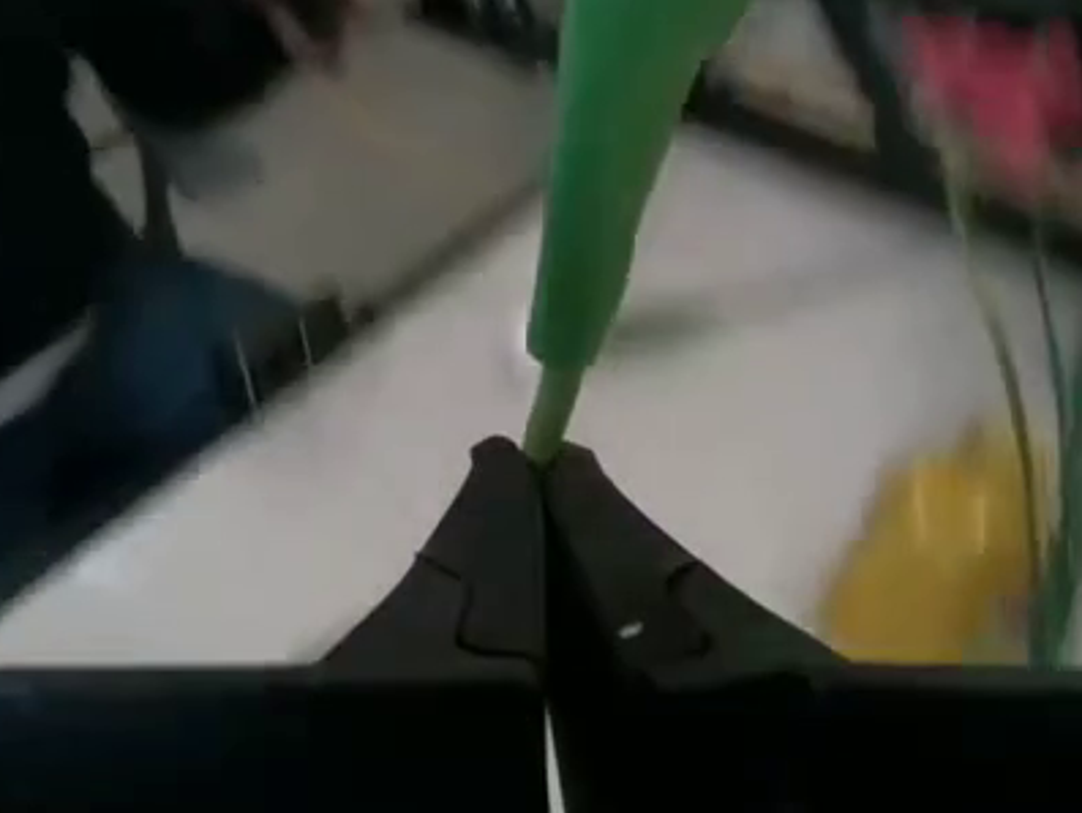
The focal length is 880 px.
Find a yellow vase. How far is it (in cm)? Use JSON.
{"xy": [933, 579], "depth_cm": 34.7}
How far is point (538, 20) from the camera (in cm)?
81.2
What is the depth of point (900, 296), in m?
0.575
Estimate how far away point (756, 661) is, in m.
0.058
